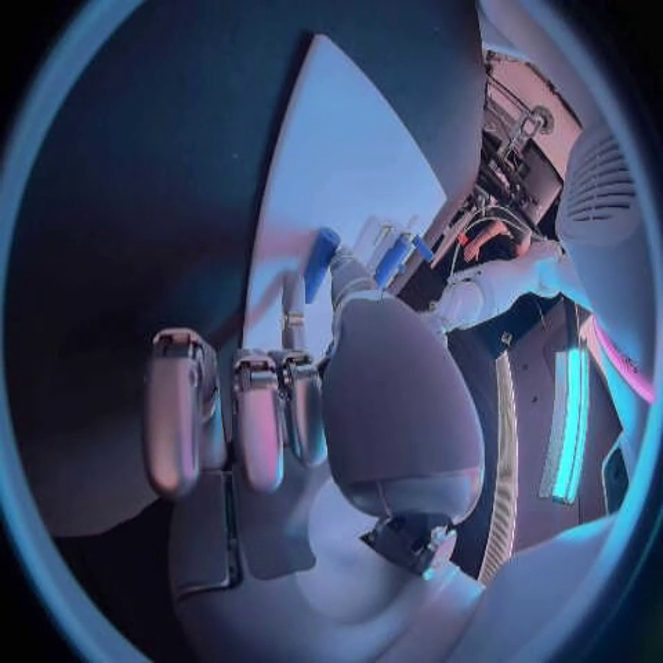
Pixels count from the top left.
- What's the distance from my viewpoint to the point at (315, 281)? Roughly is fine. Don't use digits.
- fifteen centimetres
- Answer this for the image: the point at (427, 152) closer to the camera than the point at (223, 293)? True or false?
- false
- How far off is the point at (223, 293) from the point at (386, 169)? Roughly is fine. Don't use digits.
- fourteen centimetres
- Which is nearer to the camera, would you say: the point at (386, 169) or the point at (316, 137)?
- the point at (316, 137)
